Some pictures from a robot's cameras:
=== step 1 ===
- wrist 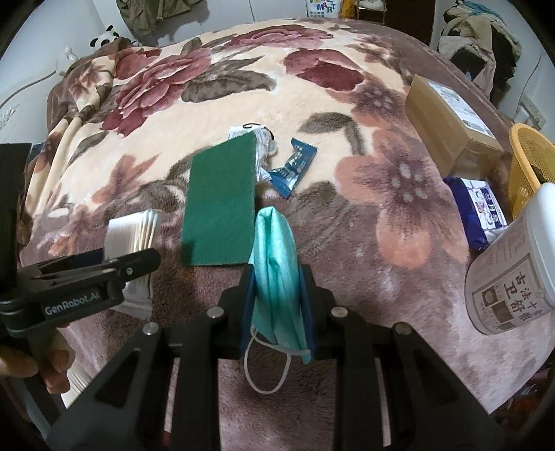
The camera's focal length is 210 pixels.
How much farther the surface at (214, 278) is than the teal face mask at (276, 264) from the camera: 4.0 inches.
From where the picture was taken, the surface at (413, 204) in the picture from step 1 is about 7.9 inches away.
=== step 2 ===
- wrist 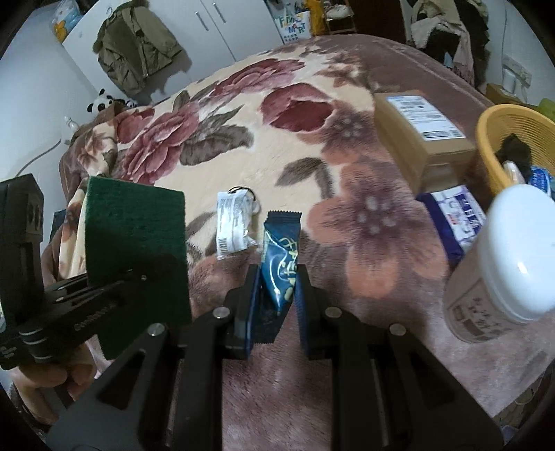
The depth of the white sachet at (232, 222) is 11.7 inches.
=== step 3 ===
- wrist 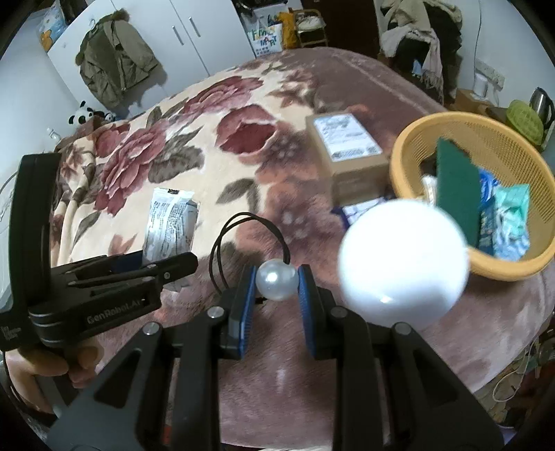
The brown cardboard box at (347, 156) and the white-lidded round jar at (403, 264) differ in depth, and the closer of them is the white-lidded round jar.
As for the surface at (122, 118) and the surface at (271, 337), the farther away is the surface at (122, 118).
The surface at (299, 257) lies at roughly 11.4 inches from the camera.
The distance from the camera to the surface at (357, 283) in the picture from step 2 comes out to 8.6 inches.
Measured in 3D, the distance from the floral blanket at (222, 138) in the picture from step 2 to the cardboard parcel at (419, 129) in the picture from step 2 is 17.2 inches.
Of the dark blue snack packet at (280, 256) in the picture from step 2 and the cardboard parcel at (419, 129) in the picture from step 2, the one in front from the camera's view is the dark blue snack packet.
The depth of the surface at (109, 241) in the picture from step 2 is 5.1 inches.
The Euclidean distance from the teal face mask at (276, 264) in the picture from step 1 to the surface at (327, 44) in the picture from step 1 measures 25.6 inches.
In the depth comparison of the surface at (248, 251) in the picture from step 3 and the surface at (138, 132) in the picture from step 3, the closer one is the surface at (248, 251) in the picture from step 3.
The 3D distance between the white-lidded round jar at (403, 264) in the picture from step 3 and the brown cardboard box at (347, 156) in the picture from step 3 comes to 7.7 inches.
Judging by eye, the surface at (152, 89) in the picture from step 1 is 20.9 inches from the camera.
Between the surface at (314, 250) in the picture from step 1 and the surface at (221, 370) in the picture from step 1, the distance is 5.8 inches.
